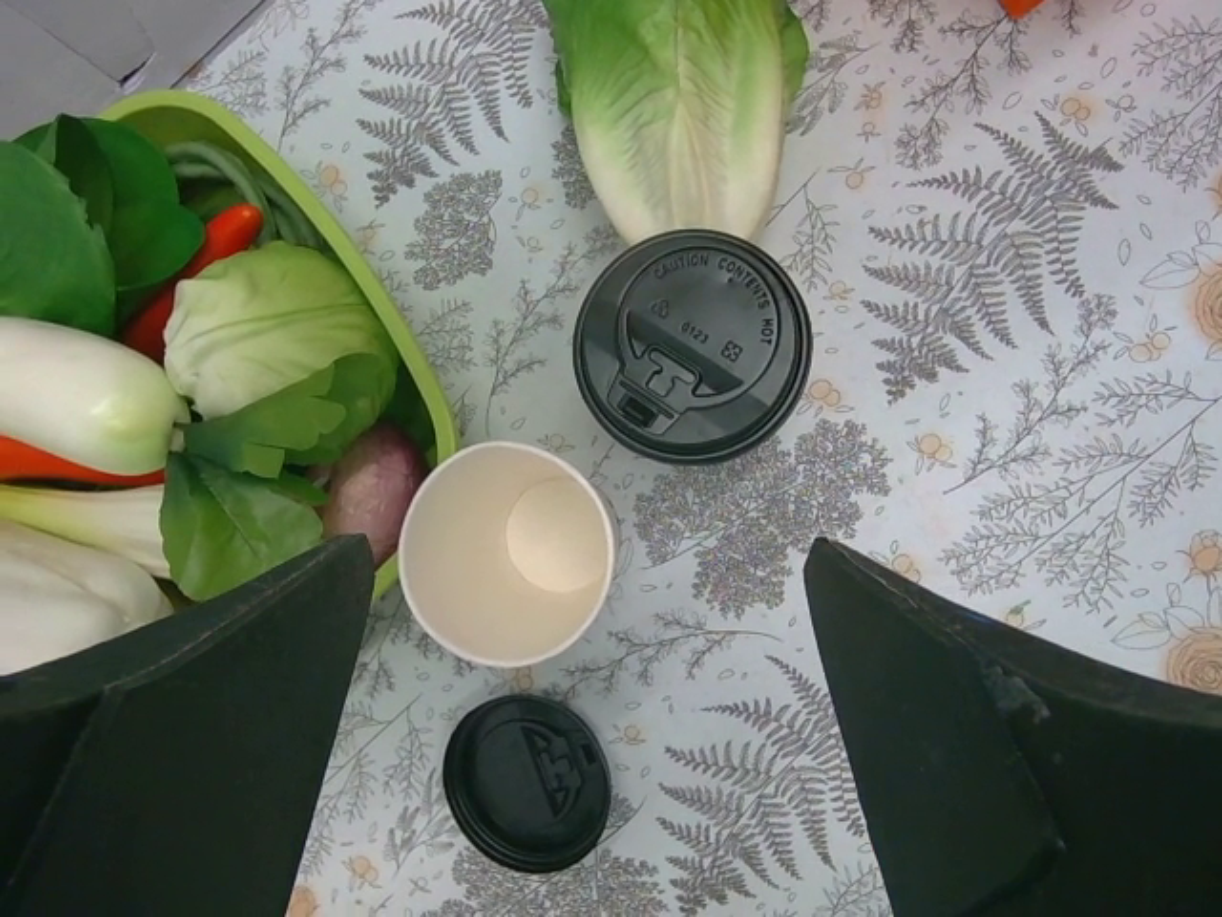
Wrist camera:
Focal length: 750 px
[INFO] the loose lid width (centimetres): 8.8
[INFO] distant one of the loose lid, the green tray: loose lid
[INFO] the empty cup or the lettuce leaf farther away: empty cup
